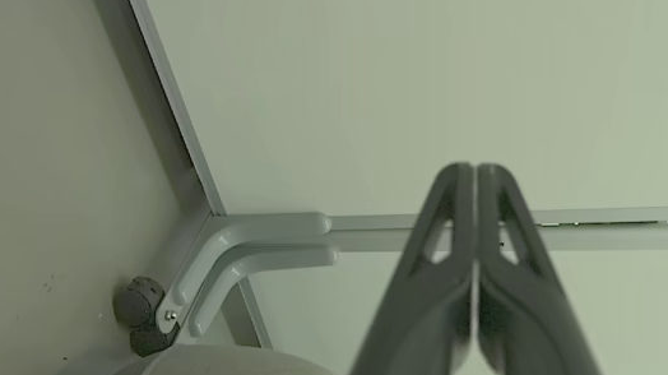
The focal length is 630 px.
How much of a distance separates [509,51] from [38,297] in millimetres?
602

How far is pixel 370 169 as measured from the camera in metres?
0.895

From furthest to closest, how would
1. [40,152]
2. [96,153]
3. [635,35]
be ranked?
[96,153] → [40,152] → [635,35]

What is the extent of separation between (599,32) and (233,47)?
1.490ft

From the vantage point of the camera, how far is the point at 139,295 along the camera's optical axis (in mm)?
882

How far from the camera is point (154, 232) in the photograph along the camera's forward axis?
38.19 inches

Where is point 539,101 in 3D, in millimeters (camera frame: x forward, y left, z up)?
(769, -265, 111)

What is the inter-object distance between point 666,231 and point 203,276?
0.677m

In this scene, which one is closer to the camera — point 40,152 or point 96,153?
point 40,152

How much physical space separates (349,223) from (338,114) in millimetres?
197

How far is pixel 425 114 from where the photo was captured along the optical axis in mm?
820

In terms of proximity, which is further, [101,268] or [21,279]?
[101,268]

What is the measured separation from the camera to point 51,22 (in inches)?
30.30

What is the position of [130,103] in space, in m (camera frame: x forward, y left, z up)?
(0.917, 0.270, 0.117)

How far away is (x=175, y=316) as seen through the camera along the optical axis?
0.902 m

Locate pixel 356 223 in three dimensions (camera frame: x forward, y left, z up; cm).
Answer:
(96.9, -3.9, -5.4)

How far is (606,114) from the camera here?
759 mm

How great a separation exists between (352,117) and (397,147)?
7.4cm

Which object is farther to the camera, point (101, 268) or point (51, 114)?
point (101, 268)

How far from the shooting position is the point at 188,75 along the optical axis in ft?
2.818

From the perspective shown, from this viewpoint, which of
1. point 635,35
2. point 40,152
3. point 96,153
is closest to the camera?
point 635,35

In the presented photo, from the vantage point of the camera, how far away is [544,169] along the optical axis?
2.729 feet

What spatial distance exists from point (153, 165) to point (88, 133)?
0.142 m
